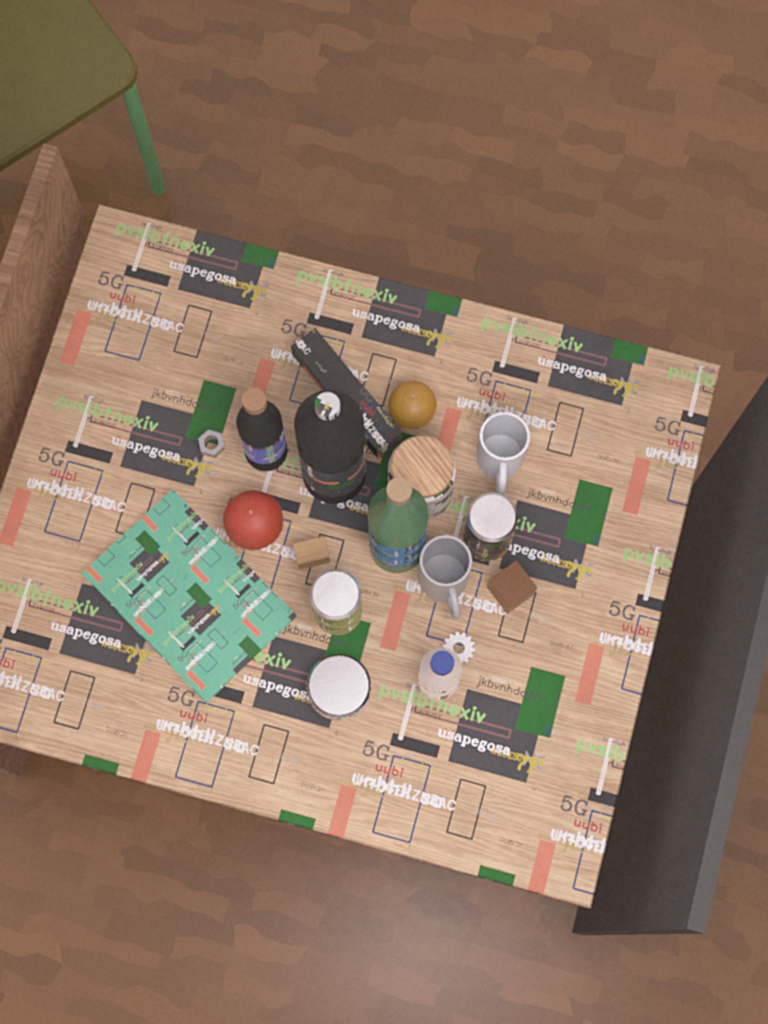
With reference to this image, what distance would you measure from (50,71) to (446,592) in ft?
4.118

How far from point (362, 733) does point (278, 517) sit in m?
0.307

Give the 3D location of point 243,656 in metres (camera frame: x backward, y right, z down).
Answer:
(-2.269, -0.187, 0.193)

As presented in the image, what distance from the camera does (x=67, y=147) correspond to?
3356 mm

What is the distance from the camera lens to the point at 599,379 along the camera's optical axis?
237.4 centimetres

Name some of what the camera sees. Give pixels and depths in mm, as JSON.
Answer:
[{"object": "nut", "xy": [211, 451], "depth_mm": 2331}, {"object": "can", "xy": [339, 687], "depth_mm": 2234}]

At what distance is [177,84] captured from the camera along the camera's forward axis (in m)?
3.389

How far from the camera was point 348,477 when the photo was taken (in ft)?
7.277

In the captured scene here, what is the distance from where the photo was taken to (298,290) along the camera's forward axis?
2406mm

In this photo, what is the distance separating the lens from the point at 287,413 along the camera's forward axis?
92.98 inches

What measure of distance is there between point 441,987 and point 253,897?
36.4 cm

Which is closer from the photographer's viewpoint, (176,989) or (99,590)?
(99,590)

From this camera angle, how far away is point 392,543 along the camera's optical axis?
2.135m

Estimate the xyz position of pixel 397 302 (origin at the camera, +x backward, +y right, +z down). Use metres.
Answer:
(-2.402, 0.019, -0.296)

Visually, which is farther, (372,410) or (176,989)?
(176,989)

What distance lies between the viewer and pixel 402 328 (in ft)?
7.849

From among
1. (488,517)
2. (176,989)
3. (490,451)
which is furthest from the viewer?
(176,989)

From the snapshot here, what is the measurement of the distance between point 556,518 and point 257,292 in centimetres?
52.9
